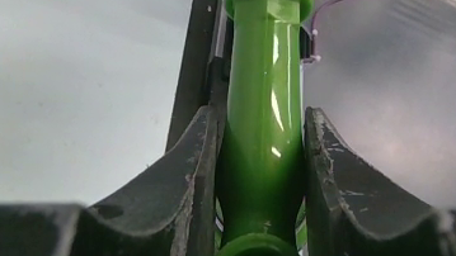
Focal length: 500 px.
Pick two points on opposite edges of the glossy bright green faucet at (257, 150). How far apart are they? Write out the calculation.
Physical span ≈ 2.0 cm
Edges: (222, 150), (303, 151)
Span in the image = √((303 - 222)² + (151 - 150)²) = 81 px
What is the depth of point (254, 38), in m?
0.131
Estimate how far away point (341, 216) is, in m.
0.076
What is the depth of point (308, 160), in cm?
12.1
